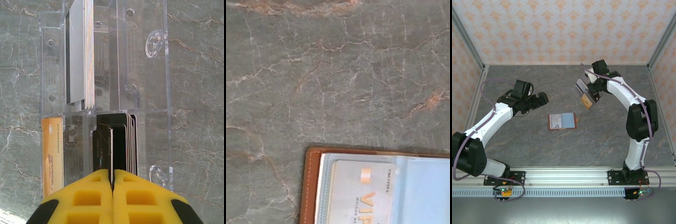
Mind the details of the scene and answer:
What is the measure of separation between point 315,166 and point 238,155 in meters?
0.055

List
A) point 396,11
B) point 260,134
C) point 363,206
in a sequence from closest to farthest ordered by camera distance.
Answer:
1. point 260,134
2. point 363,206
3. point 396,11

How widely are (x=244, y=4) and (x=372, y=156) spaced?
143 millimetres

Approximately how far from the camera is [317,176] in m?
0.236

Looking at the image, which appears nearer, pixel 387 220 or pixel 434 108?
pixel 387 220

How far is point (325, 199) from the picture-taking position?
0.236 metres

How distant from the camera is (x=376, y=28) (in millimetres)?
262

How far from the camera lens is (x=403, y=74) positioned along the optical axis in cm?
27.4

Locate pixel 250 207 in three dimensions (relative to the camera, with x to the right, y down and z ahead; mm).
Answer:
(-59, 65, 222)

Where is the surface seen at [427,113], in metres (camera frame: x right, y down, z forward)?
(0.079, 0.001, 0.286)

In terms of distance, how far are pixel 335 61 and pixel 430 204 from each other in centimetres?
14.6

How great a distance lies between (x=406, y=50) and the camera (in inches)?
10.85

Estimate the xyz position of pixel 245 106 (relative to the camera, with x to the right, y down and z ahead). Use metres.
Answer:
(-0.062, -0.004, 0.219)

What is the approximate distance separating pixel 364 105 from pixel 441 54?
0.092 meters

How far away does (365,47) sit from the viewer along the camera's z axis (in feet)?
0.847

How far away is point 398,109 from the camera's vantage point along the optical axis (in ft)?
0.895

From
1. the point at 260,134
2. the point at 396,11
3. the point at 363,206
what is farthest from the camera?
the point at 396,11

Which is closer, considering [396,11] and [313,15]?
[313,15]

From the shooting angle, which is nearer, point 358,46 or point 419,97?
point 358,46

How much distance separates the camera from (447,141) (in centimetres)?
29.7

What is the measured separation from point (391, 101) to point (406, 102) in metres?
0.015

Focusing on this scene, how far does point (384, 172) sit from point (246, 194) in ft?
0.344

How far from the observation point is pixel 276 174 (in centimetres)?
22.9
